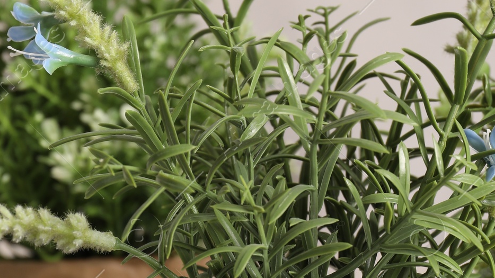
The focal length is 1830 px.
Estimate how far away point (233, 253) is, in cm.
55.4
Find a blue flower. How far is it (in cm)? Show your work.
Position in the image: (52, 54)
Edges: (13, 49), (93, 64)
Span in pixels = √((93 − 13)² + (64 − 49)²) = 81 px
Real span ≈ 2.4 cm
Distance from the camera = focal length × real span / span in pixels = 1830 × 2.4 / 81 = 54.2 cm
